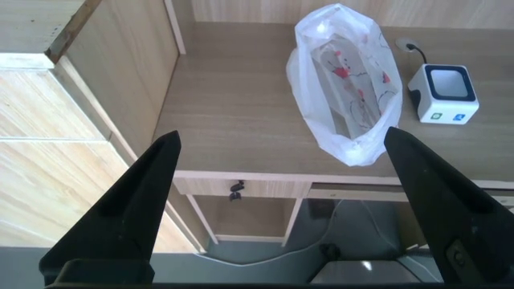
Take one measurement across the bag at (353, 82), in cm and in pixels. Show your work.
Real size ~ 19.1 cm
Edges: (297, 104), (396, 66)
Size in the image = sqrt((396 - 297)**2 + (104 - 66)**2) = 106 px
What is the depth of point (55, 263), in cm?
6.8
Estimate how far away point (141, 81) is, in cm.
46.8
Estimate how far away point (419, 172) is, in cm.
10.0
